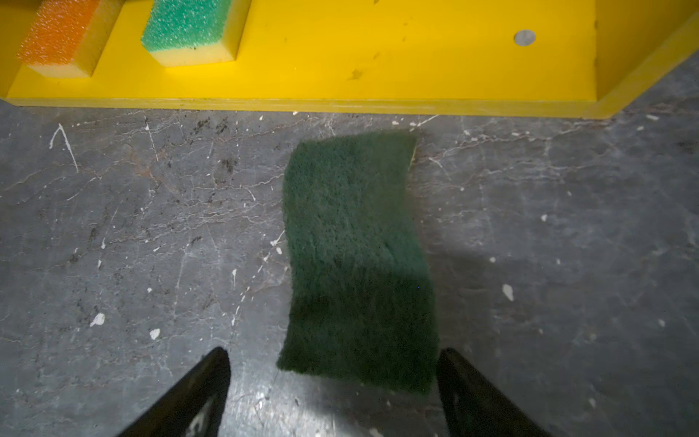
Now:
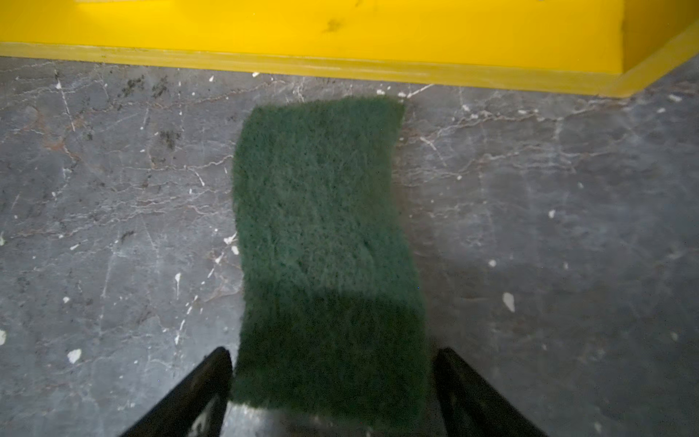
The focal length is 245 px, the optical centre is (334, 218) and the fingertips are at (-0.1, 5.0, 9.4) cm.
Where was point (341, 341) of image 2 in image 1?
[368, 321]
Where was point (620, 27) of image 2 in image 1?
[593, 64]
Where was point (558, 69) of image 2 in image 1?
[539, 99]
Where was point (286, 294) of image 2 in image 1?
[325, 284]
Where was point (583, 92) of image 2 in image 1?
[568, 116]
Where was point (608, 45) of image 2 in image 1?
[583, 79]
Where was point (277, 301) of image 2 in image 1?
[317, 290]
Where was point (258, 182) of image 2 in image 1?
[302, 199]
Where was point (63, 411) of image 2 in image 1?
[146, 377]
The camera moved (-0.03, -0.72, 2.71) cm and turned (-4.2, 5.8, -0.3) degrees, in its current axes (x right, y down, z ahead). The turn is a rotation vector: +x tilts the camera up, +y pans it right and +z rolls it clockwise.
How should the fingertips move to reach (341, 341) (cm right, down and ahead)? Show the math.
Match in image 1: (368, 321)
Lens distortion: small
With the camera's turn undone = (368, 321) rotated by (4.2, -5.8, 0.3) degrees = (342, 300)
Parallax in y = 300 - 341 = -41 px
Pixels from centre = 300 - 218 = 82 px
Depth = (focal length * move down - pixels from centre * move ahead) / parallax = (245 * (-0.72) - 82 * 2.71) / (-41) = (-176.4 - 222.22) / (-41) = -398.62 / (-41) = 9.7 cm
Right of the camera: about 0.3 cm
Down from the camera: about 4.5 cm
From the fingertips = (right, down, depth) - fingertips = (0.3, 4.5, 9.7) - (-0.1, 5.0, 9.4) = (0.4, -0.5, 0.3) cm
Between the fingers? yes
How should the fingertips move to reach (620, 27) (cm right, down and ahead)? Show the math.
Match in image 1: (593, 64)
Lens distortion: small
With the camera's turn undone = (593, 64) rotated by (4.2, -5.8, 0.3) degrees = (556, 55)
Parallax in x = 556 - 620 = -64 px
Pixels from centre = 556 - 334 = 222 px
Depth = (focal length * move right - pixels from centre * move ahead) / parallax = (245 * (-0.03) - 222 * 2.71) / (-64) = (-7.35 - 601.62) / (-64) = -608.97 / (-64) = 9.5 cm
Right of the camera: about 11.1 cm
Down from the camera: about -6.9 cm
From the fingertips = (right, down, depth) - fingertips = (11.1, -6.9, 9.5) - (-0.1, 5.0, 9.4) = (11.2, -11.9, 0.1) cm
Between the fingers? no
